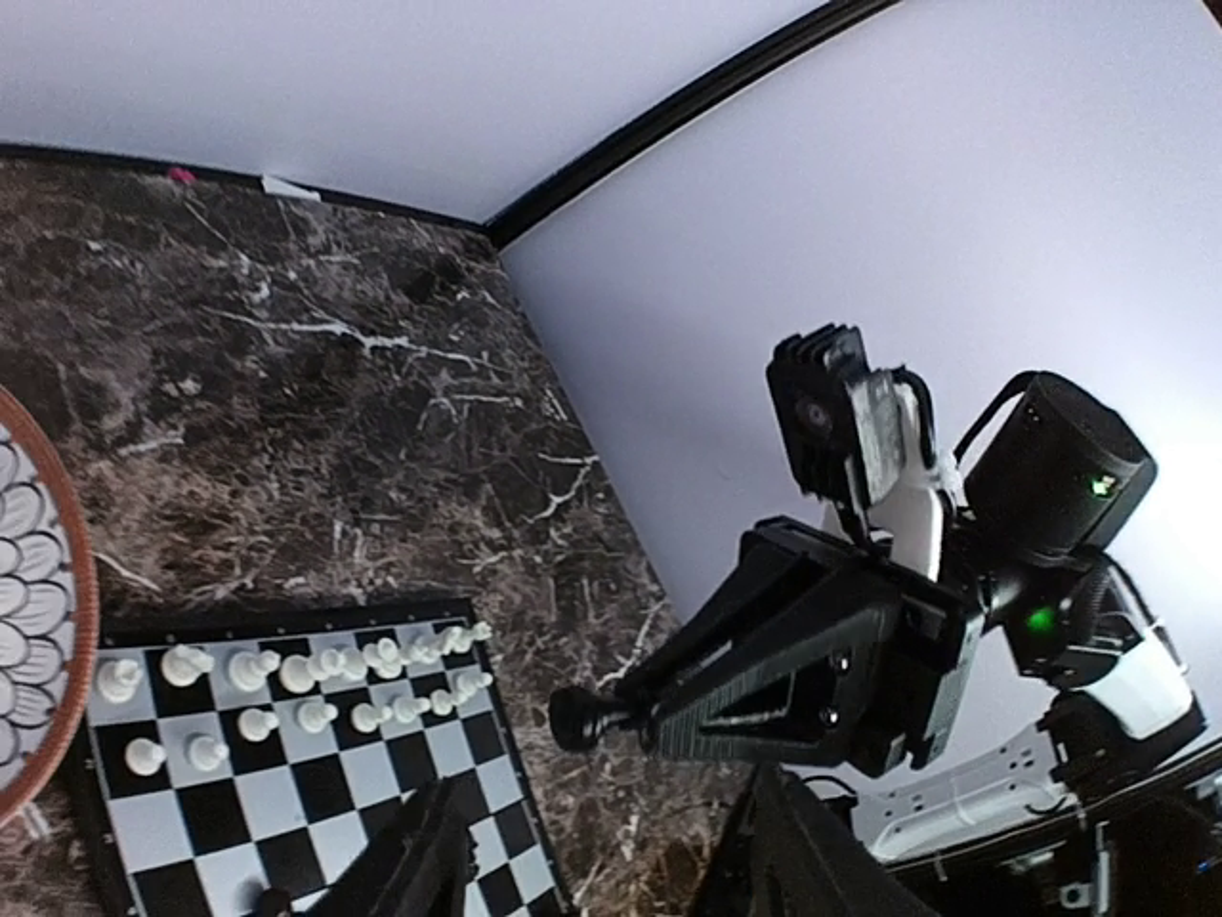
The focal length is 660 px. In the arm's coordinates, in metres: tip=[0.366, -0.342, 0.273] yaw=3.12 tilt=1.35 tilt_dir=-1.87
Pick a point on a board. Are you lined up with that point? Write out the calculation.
Board: pixel (188, 841)
Going straight down, the gripper lands at: (162, 852)
Offset right in the picture: about 0.011 m
Offset up in the picture: about 0.009 m
Picture right, in the arm's axes = (cos(yaw), sin(yaw)) = (cos(3.12), sin(3.12)) = (-1.000, 0.022)
Picture up, in the arm's axes = (-sin(yaw), cos(yaw)) = (-0.022, -1.000)
Move = offset right * picture right + offset up * picture up = 0.011 * (-1.000, 0.022) + 0.009 * (-0.022, -1.000) = (-0.011, -0.009) m
New position = tip + move = (0.366, -0.342) + (-0.011, -0.009) = (0.355, -0.351) m
Length of the move = sqrt((-0.011)^2 + (-0.009)^2) = 0.014 m
Lined up (within 0.02 m)? 0.014 < 0.02, so yes
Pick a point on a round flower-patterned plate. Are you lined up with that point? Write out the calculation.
Round flower-patterned plate: pixel (48, 581)
Going straight down, the gripper lands at: (162, 852)
Offset right in the picture: about -0.089 m
Offset up in the picture: about 0.084 m
Picture right, in the arm's axes = (cos(yaw), sin(yaw)) = (cos(3.12), sin(3.12)) = (-1.000, 0.022)
Picture up, in the arm's axes = (-sin(yaw), cos(yaw)) = (-0.022, -1.000)
Move = offset right * picture right + offset up * picture up = -0.089 * (-1.000, 0.022) + 0.084 * (-0.022, -1.000) = (0.087, -0.086) m
New position = tip + move = (0.366, -0.342) + (0.087, -0.086) = (0.453, -0.428) m
Length of the move = sqrt(0.087^2 + (-0.086)^2) = 0.122 m
Lined up (within 0.02 m)? 0.122 >= 0.02, so no
